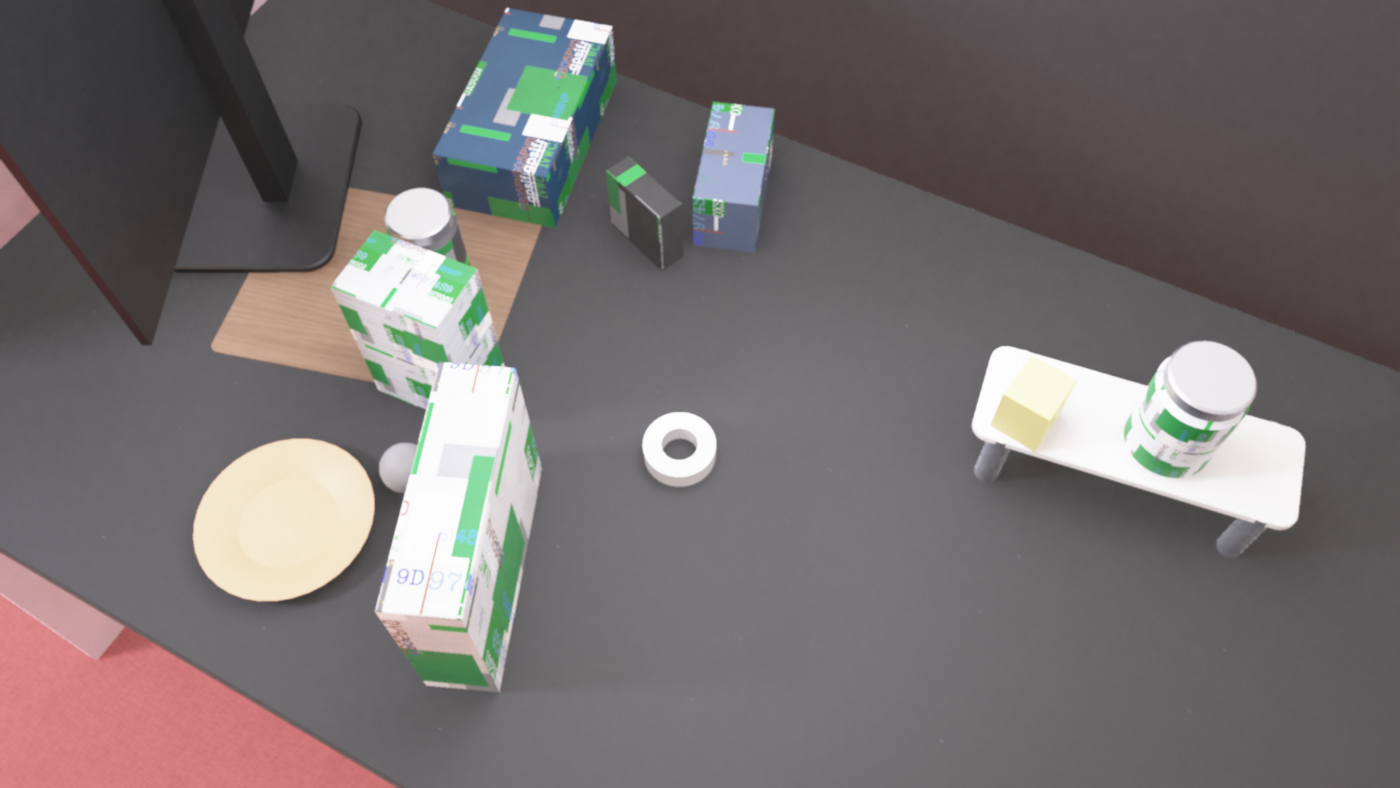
- distance camera the spot at pixel (x=197, y=542)
In mm, please. Roughly is fine.
- 946 mm
- How far does the camera sit from the box near (x=463, y=530)? In mm, please. Roughly is fine.
- 788 mm
- Okay, the plate near (x=283, y=519) versus the spot at pixel (x=1239, y=148): which one's closer to the camera?
- the plate near (x=283, y=519)
- What depth would a depth sensor at the camera report for the ball near (x=397, y=466)? In mm, please. Roughly is fine.
- 953 mm
